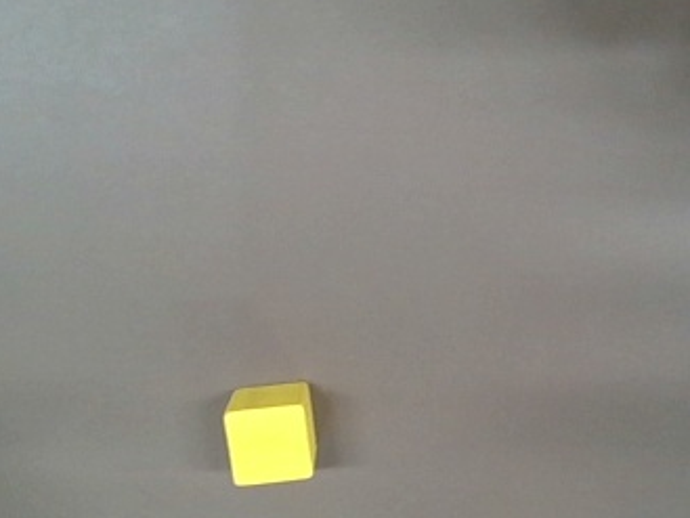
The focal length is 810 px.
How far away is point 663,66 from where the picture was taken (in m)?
0.499

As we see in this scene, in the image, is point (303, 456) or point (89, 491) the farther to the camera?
point (89, 491)

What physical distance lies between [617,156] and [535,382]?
0.519 feet

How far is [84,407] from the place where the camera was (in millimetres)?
557

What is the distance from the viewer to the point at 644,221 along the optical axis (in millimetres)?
516

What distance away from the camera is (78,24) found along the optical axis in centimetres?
51.3

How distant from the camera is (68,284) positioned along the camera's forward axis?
0.542 m

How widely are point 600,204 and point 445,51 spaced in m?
0.139

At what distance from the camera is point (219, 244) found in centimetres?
53.3

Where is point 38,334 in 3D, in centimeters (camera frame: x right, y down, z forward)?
(-20.3, 5.0, 54.9)

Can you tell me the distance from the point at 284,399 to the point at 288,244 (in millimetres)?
100

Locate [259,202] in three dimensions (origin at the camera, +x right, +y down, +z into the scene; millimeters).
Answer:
(-54, -36, 527)

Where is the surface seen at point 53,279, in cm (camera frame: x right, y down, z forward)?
(-19.0, 1.4, 54.2)

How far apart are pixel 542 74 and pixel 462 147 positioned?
2.63 inches

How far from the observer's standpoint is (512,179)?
0.516 metres

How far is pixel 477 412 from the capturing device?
54.4cm

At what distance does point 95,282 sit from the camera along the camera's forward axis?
541mm

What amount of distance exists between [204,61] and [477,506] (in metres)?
0.347

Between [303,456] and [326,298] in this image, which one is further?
[326,298]

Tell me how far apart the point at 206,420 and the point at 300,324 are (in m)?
0.094
